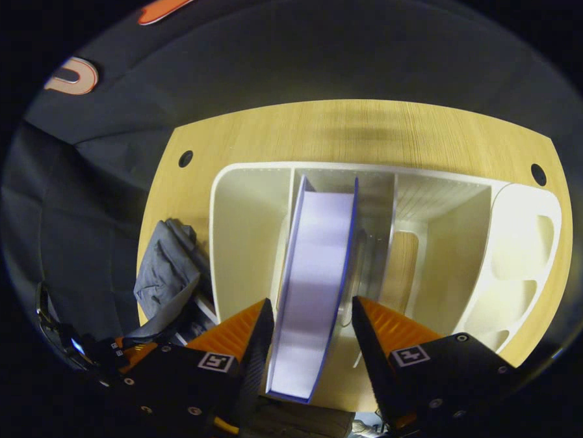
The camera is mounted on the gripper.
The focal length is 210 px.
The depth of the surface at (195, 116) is 0.48 metres.
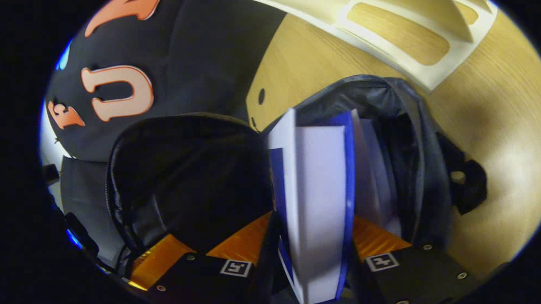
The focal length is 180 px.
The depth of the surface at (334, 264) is 0.08 metres.
